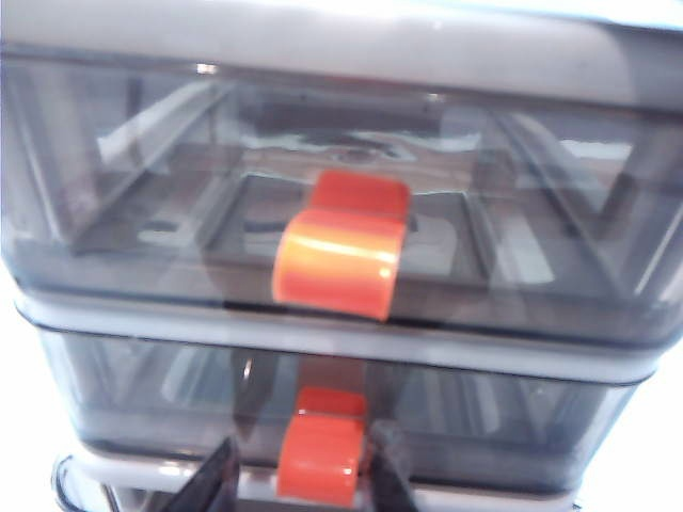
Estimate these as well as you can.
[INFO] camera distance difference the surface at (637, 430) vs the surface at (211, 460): 128 millimeters.
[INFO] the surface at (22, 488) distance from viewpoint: 170 millimeters.
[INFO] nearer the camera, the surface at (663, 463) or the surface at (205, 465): The surface at (205, 465).
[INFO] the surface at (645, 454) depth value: 203 millimeters.
